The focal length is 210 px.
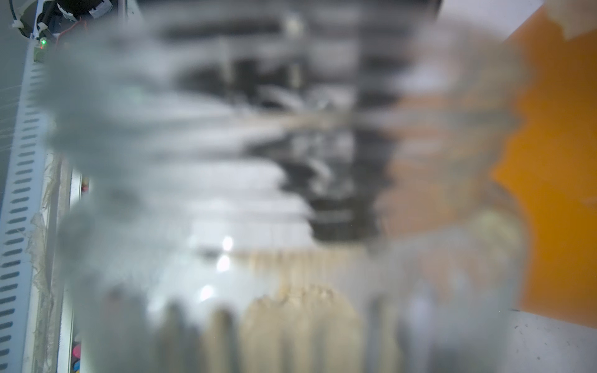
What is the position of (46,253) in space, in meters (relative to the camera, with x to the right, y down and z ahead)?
(-0.268, 0.071, 0.226)

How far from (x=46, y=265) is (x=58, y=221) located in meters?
0.04

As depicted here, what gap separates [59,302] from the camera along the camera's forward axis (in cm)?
21.4

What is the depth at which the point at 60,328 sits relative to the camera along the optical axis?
20.8cm

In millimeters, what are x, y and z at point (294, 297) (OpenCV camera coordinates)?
(0, 63, 123)

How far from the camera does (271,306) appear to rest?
4.80 inches

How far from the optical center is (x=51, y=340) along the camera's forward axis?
0.671 ft

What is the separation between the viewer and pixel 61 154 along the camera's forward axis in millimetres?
260

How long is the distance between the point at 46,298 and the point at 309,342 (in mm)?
282

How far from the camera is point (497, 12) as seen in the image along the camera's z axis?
1.164 ft

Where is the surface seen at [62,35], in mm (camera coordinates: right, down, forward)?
(-343, -202, 307)

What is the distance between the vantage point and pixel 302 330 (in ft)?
0.38

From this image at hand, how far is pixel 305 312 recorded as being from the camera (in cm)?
11.9

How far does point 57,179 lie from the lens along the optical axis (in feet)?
0.82
